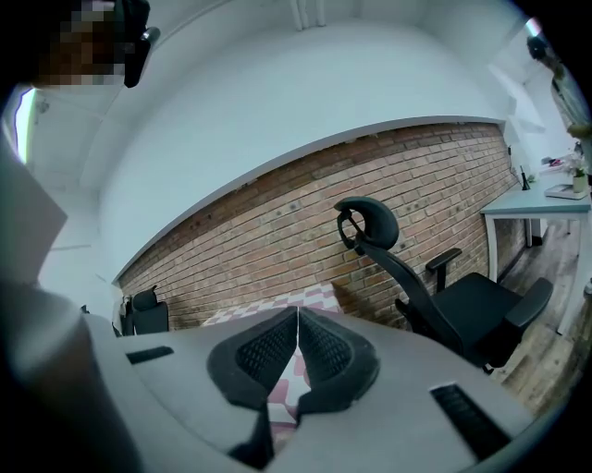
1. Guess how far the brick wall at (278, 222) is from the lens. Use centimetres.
76.3 cm
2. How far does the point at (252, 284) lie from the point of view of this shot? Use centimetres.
80.8 cm
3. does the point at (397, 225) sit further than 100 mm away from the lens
yes
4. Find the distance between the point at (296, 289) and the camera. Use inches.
30.2 in
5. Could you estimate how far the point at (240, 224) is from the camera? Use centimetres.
79.9 cm
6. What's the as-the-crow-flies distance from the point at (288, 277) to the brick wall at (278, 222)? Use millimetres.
316 mm
